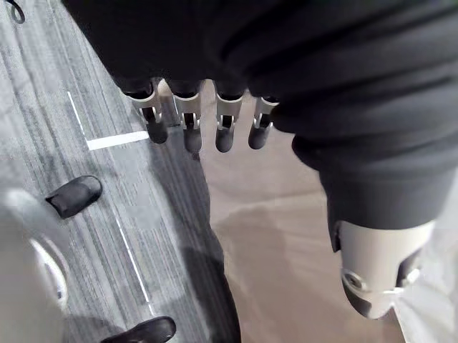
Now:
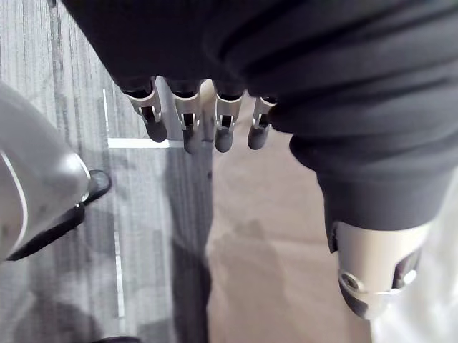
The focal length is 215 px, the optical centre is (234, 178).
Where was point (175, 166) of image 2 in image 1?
[161, 155]
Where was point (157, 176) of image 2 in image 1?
[145, 168]
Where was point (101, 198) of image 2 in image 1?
[96, 201]
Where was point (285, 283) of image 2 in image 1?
[285, 235]
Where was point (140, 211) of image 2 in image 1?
[138, 205]
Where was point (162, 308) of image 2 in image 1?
[183, 285]
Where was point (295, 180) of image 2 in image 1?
[277, 142]
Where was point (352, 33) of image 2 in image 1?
on the gripper
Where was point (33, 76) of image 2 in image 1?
out of view
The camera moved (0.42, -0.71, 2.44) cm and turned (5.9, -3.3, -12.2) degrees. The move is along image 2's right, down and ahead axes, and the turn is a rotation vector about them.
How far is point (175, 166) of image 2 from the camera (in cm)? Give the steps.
Match in image 1: (161, 155)
Lens distortion: small
With the camera's turn undone = (161, 155) rotated by (-5.9, 3.3, 12.2) degrees = (179, 164)
Disparity in x = 179 - 175 = 4 px, too small to triangulate
Estimated depth: about 63.0 cm
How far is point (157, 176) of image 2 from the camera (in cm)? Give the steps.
Match in image 1: (145, 168)
Lens distortion: small
With the camera's turn undone = (145, 168) rotated by (-5.9, 3.3, 12.2) degrees = (161, 173)
Disparity in x = 161 - 157 = 4 px, too small to triangulate
Estimated depth: about 61.1 cm
